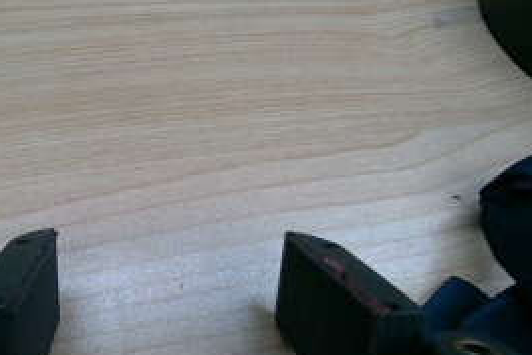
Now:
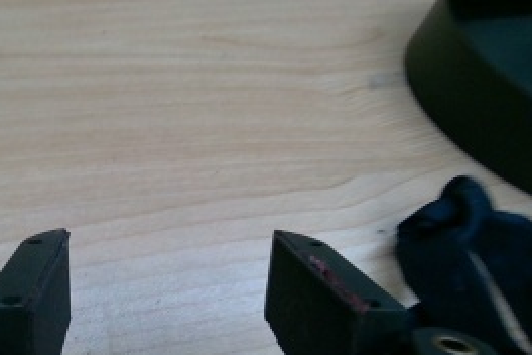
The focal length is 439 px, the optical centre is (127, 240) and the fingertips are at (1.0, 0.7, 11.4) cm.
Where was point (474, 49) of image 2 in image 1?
out of view
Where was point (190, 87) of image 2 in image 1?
[217, 35]
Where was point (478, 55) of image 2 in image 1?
out of view
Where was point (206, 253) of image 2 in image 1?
[239, 227]
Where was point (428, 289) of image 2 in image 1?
[525, 268]
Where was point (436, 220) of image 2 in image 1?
out of view
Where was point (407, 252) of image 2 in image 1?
[495, 222]
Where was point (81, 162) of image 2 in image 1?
[90, 124]
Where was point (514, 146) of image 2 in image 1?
out of view
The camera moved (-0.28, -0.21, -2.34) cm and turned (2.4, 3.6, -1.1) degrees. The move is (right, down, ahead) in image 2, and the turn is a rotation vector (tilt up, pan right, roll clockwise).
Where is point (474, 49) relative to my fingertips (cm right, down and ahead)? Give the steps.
In image 1: out of view, so can't triangulate
Estimated depth ≈ 16.8 cm
Right of the camera ≈ 13.4 cm
Down from the camera ≈ -7.4 cm
Offset = (right, down, depth) − fingertips = (13.4, -7.4, 16.8) − (1.0, 0.7, 11.4) = (12.4, -8.1, 5.4) cm
Would closing now pinch that exact spot? no
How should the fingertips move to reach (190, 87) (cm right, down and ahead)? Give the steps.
In image 1: (217, 35)
Lens distortion: small
With the camera's turn undone = (217, 35) rotated by (-2.4, -3.6, 1.1) degrees = (191, 61)
Disparity in y = 61 − 87 = -26 px
Pixels from centre = 61 − 240 = -179 px
Depth = (focal length × move down − pixels from centre × move ahead) / disparity = (439 × (-0.21) − (-179) × (-2.34)) / (-26) = (-92.19 − 418.86) / (-26) = -511.05 / (-26) = 19.7 cm
Right of the camera = (x − centre x) × depth / focal length = (190 − 127) × 19.7 / 439 = 2.8 cm
Down from the camera = (y − centre y) × depth / focal length = (87 − 240) × 19.7 / 439 = -6.9 cm
Offset = (right, down, depth) − fingertips = (2.8, -6.9, 19.7) − (1.0, 0.7, 11.4) = (1.8, -7.6, 8.3) cm
Would closing now pinch that exact spot? no
